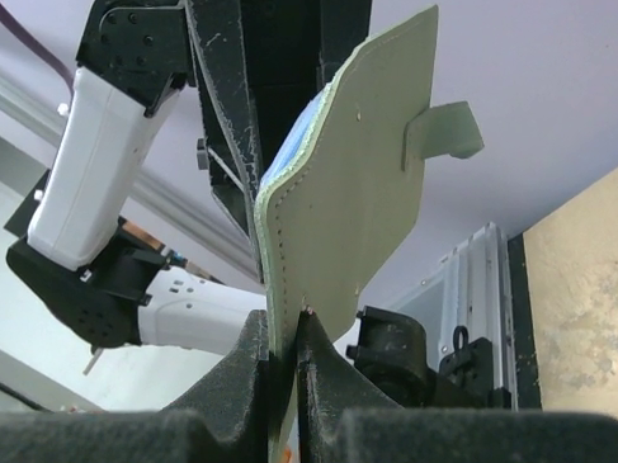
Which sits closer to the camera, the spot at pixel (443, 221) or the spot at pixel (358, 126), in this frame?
the spot at pixel (358, 126)
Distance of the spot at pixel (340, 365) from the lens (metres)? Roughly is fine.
0.10m
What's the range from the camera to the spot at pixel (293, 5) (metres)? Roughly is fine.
0.21m
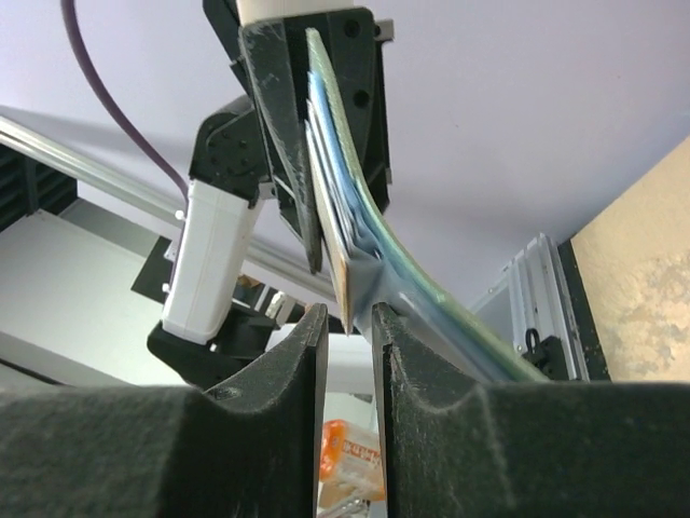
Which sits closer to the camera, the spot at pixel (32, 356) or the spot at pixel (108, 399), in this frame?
the spot at pixel (108, 399)
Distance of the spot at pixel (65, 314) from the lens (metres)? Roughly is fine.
2.66m
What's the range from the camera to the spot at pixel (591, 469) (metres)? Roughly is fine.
0.03m
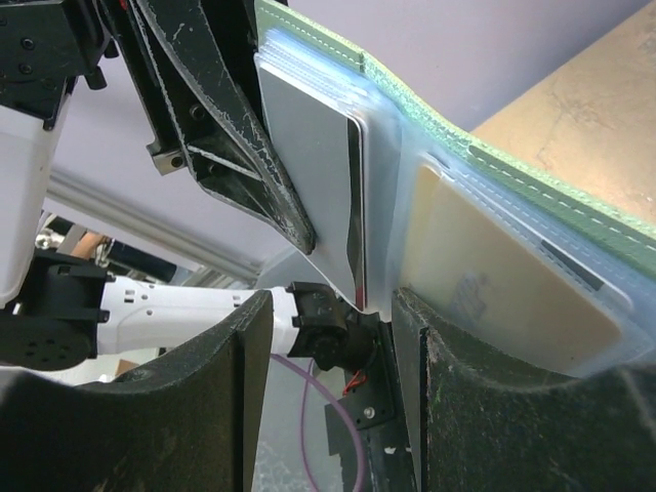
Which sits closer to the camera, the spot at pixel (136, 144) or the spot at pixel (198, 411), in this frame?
the spot at pixel (198, 411)
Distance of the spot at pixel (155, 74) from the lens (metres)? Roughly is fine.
0.17m
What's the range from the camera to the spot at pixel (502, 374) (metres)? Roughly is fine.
0.07m
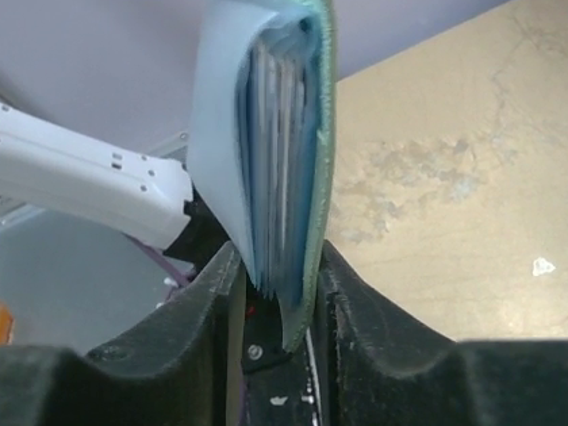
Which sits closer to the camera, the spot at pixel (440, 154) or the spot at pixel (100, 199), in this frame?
the spot at pixel (100, 199)
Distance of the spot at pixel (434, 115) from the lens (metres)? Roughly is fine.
0.58m
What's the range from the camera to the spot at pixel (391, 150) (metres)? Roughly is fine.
0.58m
